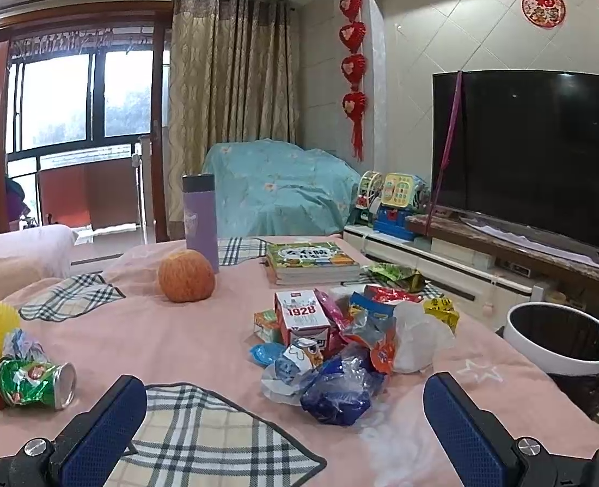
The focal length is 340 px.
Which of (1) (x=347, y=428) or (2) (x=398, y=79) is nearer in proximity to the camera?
(1) (x=347, y=428)

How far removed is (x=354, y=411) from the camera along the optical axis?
0.257 metres

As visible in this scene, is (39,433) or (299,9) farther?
(299,9)

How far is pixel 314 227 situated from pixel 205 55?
5.363 feet

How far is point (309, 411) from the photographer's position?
0.885 ft

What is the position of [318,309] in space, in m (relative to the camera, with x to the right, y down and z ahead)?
(0.022, 0.074, 0.372)

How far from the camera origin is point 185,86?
2274 millimetres

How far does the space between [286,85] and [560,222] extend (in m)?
2.376

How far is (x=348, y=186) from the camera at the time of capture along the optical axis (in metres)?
2.016

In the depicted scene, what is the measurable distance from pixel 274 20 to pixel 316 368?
3.032m

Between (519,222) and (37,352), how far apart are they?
1.630 metres

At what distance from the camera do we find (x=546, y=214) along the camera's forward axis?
114.3 cm

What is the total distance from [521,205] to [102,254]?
12.107 feet

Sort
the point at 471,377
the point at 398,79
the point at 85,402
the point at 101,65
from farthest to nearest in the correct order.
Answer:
the point at 101,65, the point at 398,79, the point at 471,377, the point at 85,402

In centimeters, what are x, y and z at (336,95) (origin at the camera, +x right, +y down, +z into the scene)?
(29.1, -115.2, 242.0)

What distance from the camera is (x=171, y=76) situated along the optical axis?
2213 millimetres

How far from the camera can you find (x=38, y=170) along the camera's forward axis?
293.0cm

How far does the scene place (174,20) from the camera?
6.891 feet

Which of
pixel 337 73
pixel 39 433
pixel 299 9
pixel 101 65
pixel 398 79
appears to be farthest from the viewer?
pixel 101 65

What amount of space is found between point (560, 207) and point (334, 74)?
1923 millimetres

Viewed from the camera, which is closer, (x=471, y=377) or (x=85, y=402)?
(x=85, y=402)

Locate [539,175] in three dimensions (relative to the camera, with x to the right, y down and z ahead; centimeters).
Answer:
(102.3, -32.0, 114.7)

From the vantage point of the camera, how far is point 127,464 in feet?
0.651
